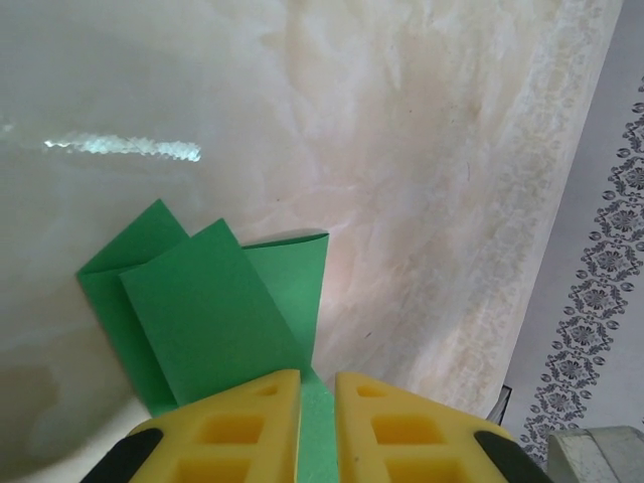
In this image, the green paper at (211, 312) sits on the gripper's left.
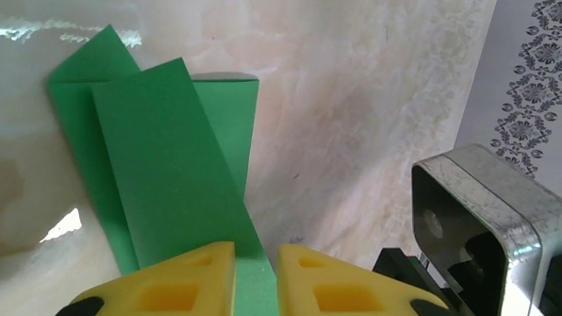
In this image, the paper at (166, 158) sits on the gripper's left.
